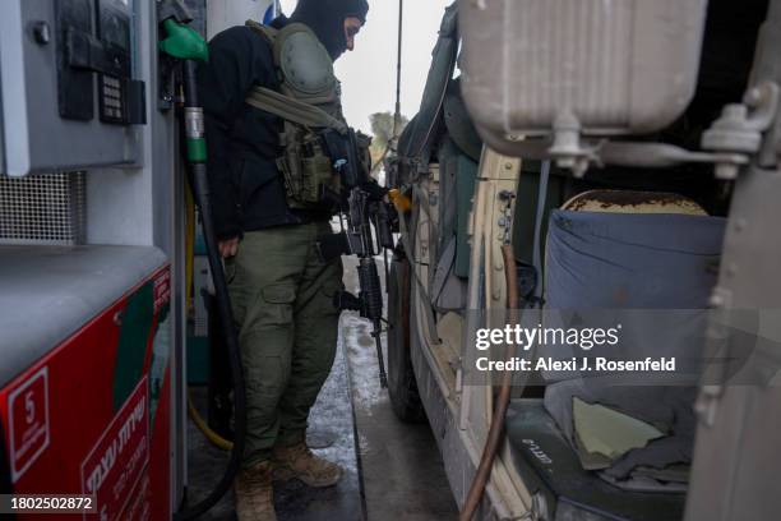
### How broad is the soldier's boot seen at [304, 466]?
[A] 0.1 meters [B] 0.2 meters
A

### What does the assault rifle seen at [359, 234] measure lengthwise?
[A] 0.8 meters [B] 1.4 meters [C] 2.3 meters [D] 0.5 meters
A

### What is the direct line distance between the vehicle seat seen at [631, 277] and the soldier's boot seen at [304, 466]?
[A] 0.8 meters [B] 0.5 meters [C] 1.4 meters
C

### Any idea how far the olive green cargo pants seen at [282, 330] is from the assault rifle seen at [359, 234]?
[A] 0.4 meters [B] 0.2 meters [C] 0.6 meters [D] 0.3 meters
A

